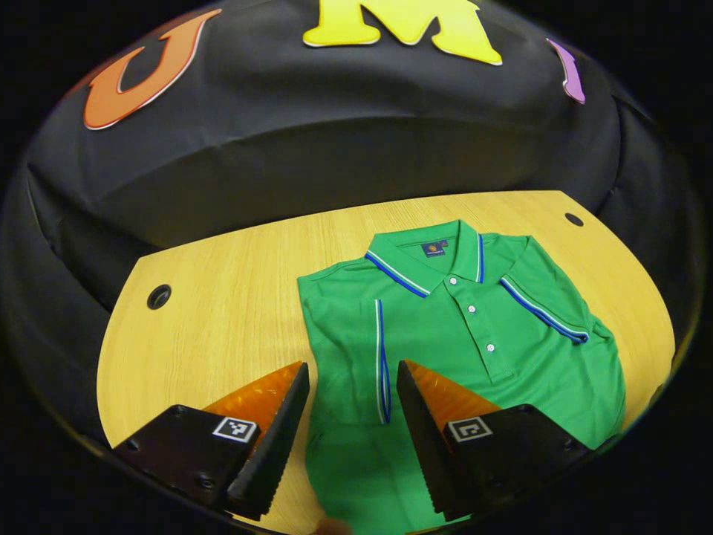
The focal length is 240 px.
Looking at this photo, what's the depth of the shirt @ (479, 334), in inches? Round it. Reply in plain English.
It's roughly 8 inches from the lens.
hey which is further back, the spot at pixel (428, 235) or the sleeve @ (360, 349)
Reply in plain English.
It's the spot at pixel (428, 235).
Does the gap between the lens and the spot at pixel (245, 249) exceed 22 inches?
no
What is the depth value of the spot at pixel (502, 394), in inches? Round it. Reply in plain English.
Looks like 6 inches.
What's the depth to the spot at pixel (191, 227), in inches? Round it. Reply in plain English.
14 inches, roughly.
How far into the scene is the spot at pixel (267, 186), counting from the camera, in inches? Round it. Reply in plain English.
Somewhere near 14 inches.
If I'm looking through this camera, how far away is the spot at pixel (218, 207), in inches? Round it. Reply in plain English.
Depth: 14 inches.
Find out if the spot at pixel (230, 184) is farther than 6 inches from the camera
yes
